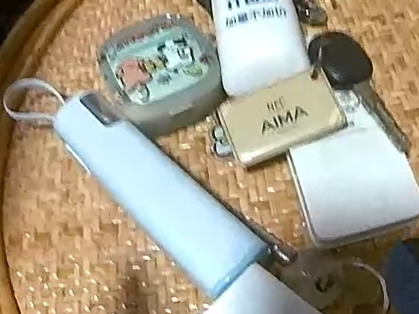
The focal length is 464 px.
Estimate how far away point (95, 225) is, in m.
0.20
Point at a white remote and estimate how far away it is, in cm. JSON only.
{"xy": [255, 2], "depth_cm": 21.9}
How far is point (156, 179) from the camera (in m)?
0.18
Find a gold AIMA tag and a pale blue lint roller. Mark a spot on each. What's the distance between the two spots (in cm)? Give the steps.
Gold AIMA tag: pixel (282, 120), depth ≈ 19.9 cm
Pale blue lint roller: pixel (221, 264), depth ≈ 15.8 cm
Offset in the image plane ≈ 5.8 cm
Depth offset = 19.9 - 15.8 = 4.1 cm
Distance = sqrt(offset in the image plane^2 + depth offset^2) = sqrt(5.8^2 + 4.1^2) = 7.1 cm
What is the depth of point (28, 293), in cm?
19.2
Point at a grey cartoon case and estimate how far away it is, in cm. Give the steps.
Pixel: (163, 71)
Edge pixels: (111, 95), (216, 52)
Size in pixels = sqrt((216 - 111)^2 + (95 - 52)^2) = 113 px
Actual size ≈ 5.4 cm
Depth = focal length * actual size / size in pixels = 464 * 5.4 / 113 = 22.2 cm
